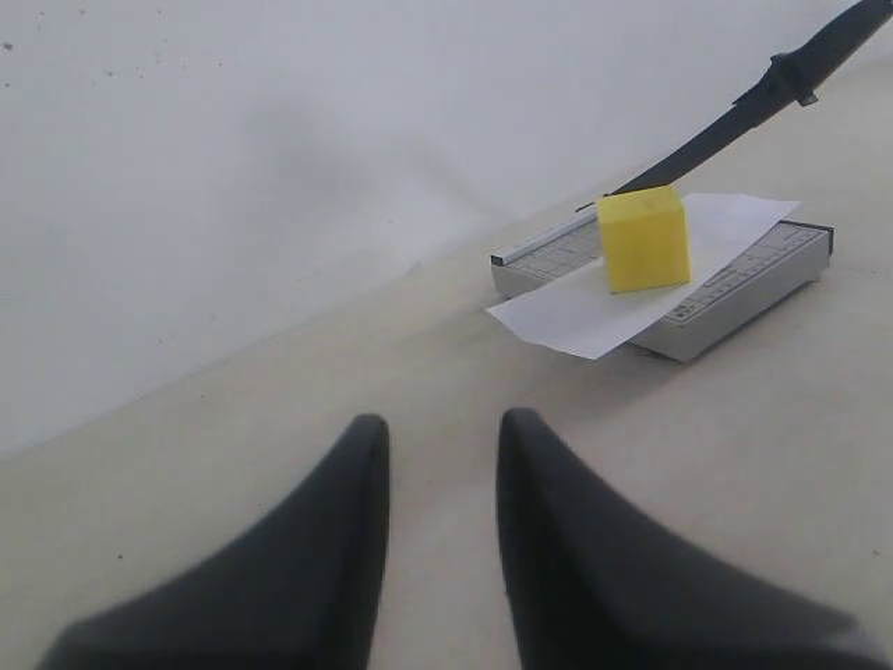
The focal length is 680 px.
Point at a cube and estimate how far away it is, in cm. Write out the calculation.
Position in the image: (642, 237)
Edges: (637, 192), (654, 288)
Span in the image = √((654 − 637)² + (288 − 192)²) = 97 px
Actual span ≈ 7.8 cm
Distance = focal length × actual span ÷ span in the image = 680 × 7.8 ÷ 97 = 54.7 cm
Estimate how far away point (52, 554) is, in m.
0.492
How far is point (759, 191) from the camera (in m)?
0.742
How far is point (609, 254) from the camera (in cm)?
53.0
